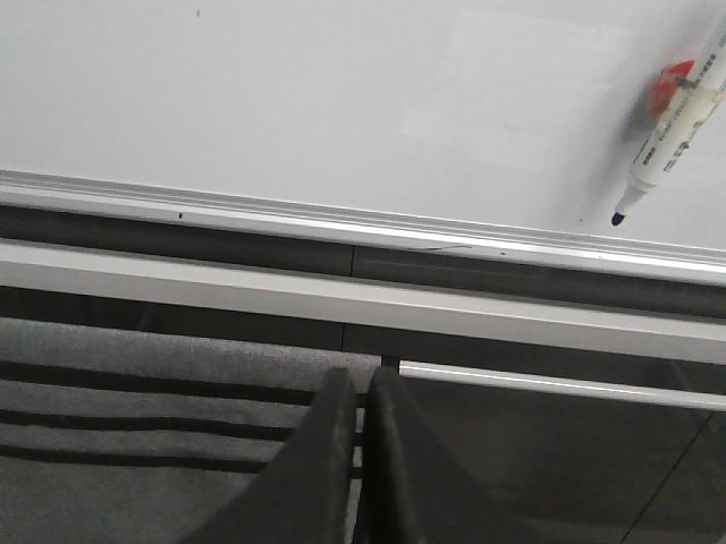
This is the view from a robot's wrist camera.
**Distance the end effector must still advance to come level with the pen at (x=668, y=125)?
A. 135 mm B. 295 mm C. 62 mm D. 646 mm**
A

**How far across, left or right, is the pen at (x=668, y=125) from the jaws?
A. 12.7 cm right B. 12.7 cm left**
A

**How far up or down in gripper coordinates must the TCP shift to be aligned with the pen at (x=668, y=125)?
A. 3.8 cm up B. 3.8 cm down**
A

